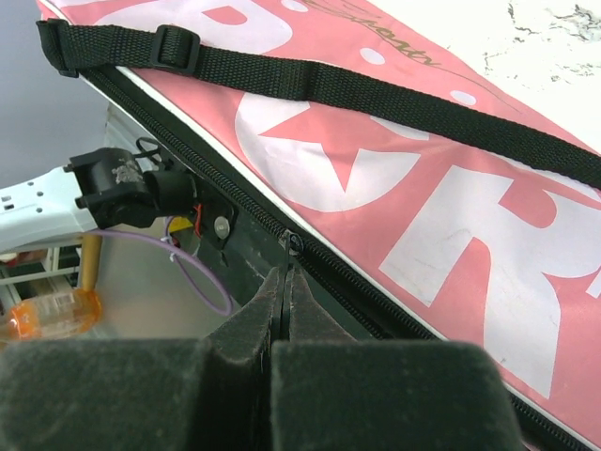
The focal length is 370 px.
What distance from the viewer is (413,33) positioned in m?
0.282

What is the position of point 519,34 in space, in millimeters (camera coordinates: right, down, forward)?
(150, -133, 251)

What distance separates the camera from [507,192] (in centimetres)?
16.9

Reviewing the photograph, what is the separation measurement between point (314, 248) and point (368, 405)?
115 millimetres

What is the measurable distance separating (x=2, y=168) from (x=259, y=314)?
71.9 cm

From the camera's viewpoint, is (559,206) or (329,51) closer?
(559,206)

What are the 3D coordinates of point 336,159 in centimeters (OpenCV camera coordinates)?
(1.5, -3.1, 16.9)

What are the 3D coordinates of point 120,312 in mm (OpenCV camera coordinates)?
(-365, 170, 733)

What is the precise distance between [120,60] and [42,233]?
1.031ft

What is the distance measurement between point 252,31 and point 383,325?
0.562 feet

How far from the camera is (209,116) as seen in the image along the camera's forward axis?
16.9 cm

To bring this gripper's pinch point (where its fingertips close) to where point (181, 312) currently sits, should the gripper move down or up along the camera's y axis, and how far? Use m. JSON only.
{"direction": "down", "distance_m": 0.115}

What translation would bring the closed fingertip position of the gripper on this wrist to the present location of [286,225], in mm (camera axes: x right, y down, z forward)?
(-1, -20, 2)

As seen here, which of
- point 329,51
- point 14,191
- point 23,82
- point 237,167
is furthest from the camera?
point 23,82

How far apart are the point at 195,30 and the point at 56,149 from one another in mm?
598

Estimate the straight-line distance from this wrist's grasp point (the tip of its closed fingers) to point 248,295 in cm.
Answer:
33.2

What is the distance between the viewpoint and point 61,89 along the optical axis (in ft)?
1.972

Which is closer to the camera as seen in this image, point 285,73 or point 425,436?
point 425,436

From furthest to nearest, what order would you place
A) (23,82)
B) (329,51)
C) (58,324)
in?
(58,324) → (23,82) → (329,51)

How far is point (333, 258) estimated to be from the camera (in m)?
0.142

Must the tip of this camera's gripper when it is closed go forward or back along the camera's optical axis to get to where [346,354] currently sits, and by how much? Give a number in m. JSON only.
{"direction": "back", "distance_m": 0.116}

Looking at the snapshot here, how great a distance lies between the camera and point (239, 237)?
47.1 centimetres

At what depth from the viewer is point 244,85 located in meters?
0.177

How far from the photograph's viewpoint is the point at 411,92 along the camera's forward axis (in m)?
0.180

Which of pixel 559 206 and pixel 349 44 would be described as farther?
pixel 349 44

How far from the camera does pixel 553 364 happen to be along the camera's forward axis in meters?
0.137
